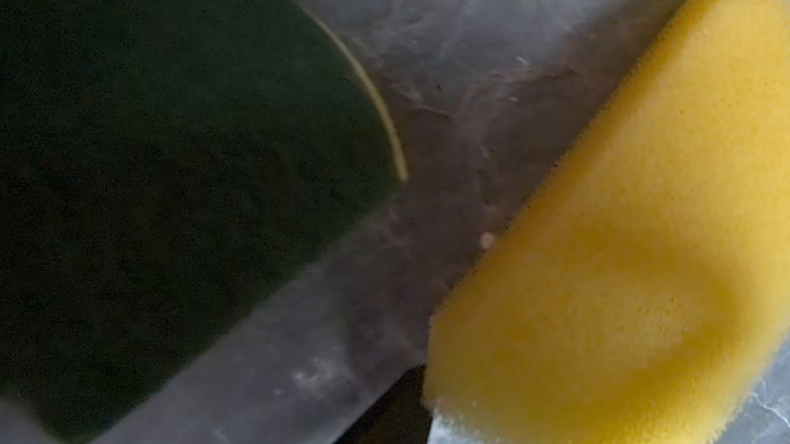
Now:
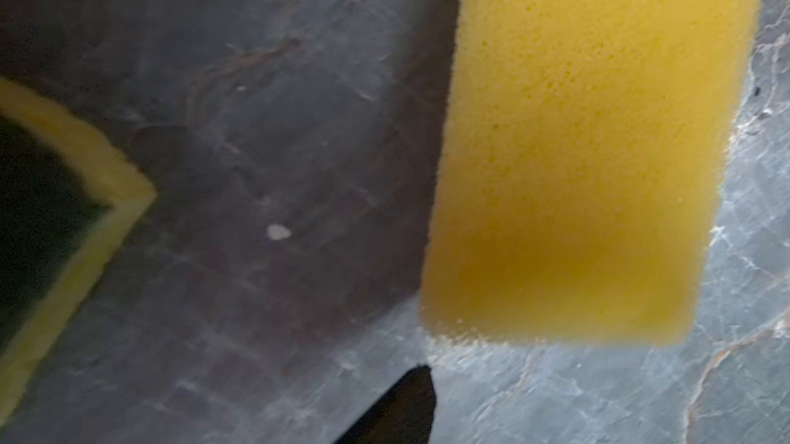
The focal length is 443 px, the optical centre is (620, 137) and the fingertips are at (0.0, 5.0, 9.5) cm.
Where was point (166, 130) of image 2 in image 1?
[436, 116]
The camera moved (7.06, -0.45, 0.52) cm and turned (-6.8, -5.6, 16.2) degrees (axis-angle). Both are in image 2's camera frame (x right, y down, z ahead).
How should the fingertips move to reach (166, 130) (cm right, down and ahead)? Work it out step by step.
Same point in image 1: (436, 116)
Lens distortion: small
With the camera's turn undone = (436, 116) rotated by (6.8, 5.6, -16.2) degrees = (478, 110)
Parallax in x = 478 - 166 = 312 px
Pixels from centre = 478 - 620 = -142 px
Depth = (focal length × move right - pixels from centre × move ahead) / parallax = (443 × 7.06 - (-142) × 0.52) / 312 = (3127.58 - (-73.84)) / 312 = 3201.42 / 312 = 10.3 cm
Right of the camera = (x - centre x) × depth / focal length = (166 - 620) × 10.3 / 443 = -10.6 cm
Down from the camera = (y - centre y) × depth / focal length = (130 - 137) × 10.3 / 443 = -0.2 cm
Offset = (right, down, depth) - fingertips = (-10.6, -0.2, 10.3) - (0.0, 5.0, 9.5) = (-10.6, -5.2, 0.8) cm
Between the fingers? no
